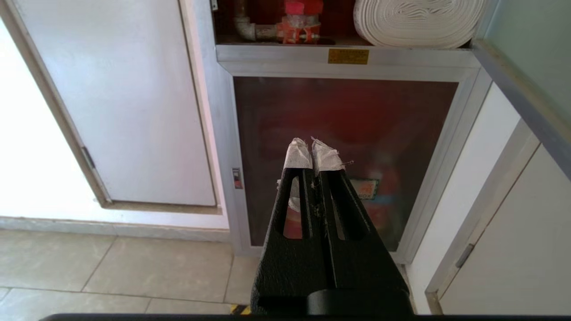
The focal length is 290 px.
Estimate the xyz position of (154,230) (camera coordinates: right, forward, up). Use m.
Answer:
(-0.652, 1.416, -0.334)

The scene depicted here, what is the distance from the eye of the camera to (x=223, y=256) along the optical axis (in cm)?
136.6

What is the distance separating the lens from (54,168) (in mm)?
1229

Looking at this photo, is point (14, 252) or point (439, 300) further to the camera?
point (14, 252)

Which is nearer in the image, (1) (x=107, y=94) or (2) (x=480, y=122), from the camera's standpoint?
(2) (x=480, y=122)

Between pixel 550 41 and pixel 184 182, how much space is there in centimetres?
121.5

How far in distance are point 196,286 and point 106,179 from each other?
24.34 inches

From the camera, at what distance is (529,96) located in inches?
18.36

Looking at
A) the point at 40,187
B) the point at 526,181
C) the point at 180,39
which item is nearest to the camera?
the point at 526,181

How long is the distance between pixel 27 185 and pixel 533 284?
6.068 ft

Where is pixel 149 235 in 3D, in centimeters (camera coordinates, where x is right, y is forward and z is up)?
(-68.8, 144.1, -36.5)

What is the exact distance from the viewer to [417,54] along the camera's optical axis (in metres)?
0.67

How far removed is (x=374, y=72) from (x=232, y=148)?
0.44 m

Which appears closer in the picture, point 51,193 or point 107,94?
point 107,94

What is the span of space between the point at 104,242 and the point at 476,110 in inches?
64.19

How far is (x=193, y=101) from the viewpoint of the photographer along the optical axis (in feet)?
3.36

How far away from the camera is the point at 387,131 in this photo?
80.2 centimetres

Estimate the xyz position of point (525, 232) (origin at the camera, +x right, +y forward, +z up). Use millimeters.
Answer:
(530, 648, -158)

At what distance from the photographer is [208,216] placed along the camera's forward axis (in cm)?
133.8

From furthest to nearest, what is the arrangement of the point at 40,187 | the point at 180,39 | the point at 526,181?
the point at 40,187
the point at 180,39
the point at 526,181

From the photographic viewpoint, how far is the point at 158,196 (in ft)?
4.37

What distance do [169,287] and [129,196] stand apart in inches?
17.86

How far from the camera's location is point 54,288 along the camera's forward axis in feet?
4.08
